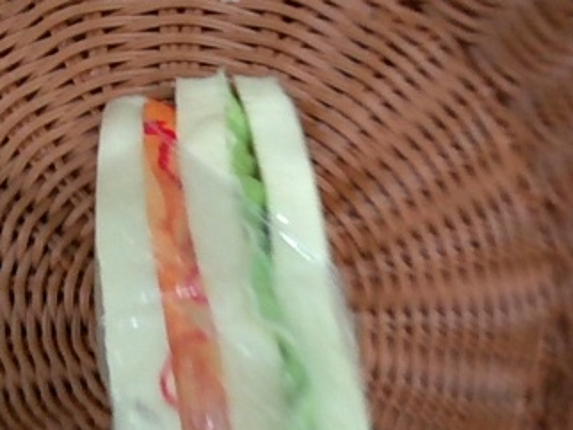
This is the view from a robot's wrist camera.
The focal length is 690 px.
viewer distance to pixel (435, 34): 19.6 centimeters
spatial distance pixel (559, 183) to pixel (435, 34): 5.4 centimeters
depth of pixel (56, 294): 20.8 centimeters
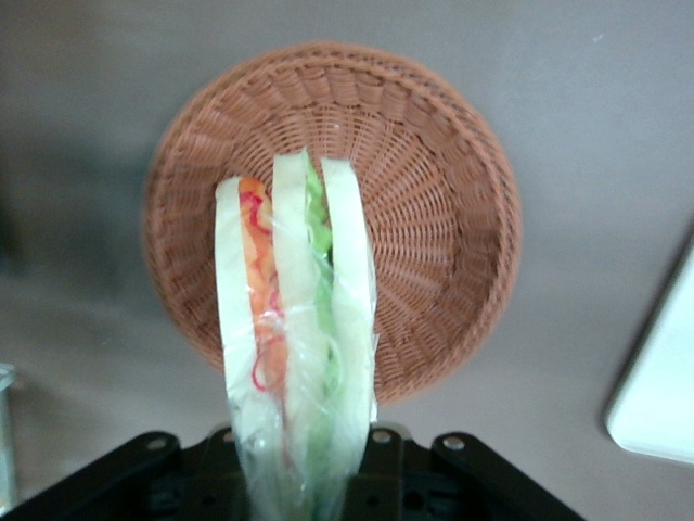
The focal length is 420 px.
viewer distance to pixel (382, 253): 36.2 centimeters
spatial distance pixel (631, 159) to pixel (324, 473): 37.1 centimeters
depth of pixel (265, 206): 12.3 centimeters
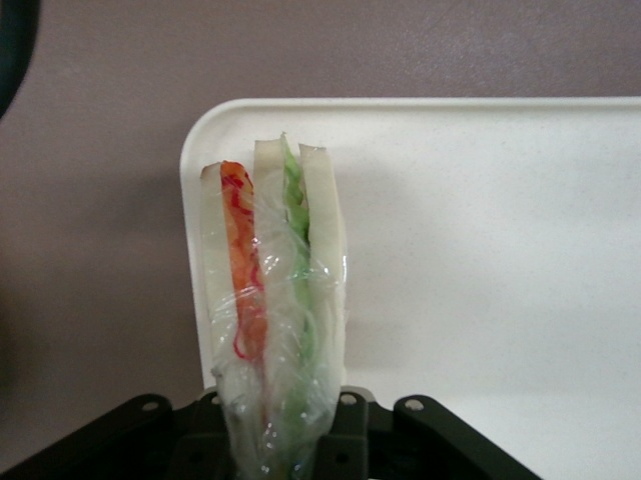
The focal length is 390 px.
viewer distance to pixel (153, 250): 21.0 centimeters
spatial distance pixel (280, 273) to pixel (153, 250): 12.5 centimeters
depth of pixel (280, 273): 11.4 centimeters
